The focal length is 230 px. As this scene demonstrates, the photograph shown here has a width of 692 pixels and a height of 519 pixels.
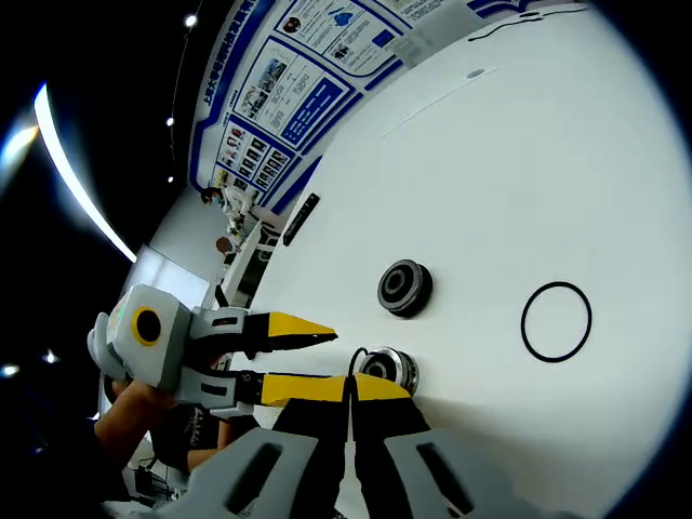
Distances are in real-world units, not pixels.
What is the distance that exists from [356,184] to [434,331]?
0.329 m

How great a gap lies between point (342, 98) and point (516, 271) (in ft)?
7.628

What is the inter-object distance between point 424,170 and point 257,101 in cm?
257.2

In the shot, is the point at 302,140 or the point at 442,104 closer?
the point at 442,104

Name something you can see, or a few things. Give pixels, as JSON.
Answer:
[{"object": "ring", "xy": [354, 358]}]

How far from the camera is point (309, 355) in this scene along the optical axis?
25.1 cm

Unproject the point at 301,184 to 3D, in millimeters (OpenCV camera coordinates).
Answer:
(-665, -1127, 2897)

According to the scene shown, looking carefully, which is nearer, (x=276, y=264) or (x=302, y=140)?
(x=276, y=264)

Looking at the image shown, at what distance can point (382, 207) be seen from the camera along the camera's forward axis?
0.285 m

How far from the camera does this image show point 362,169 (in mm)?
422

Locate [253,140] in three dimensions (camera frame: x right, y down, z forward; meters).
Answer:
(-1.202, -1.587, 2.340)

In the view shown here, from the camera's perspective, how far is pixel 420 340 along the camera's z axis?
0.492 feet

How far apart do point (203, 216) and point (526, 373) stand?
180.02 inches

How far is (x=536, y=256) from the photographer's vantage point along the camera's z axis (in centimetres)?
10.5

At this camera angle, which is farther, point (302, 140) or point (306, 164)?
point (306, 164)

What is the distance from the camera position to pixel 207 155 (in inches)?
104.18

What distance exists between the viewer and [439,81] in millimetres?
360

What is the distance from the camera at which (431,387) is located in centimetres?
12.3
